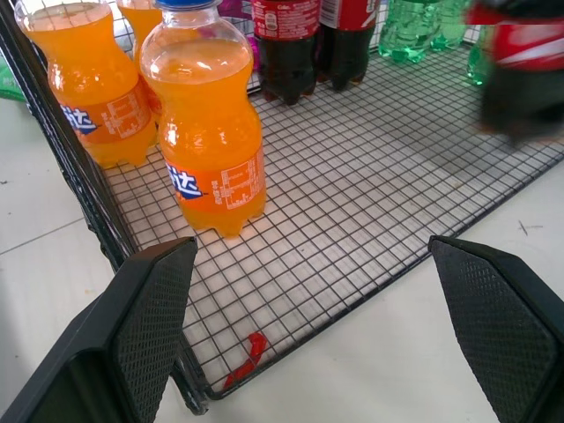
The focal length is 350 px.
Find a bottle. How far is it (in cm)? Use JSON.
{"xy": [196, 57], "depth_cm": 16.7}
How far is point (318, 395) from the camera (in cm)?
17.7
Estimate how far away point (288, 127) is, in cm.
33.4
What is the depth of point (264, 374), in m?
0.186
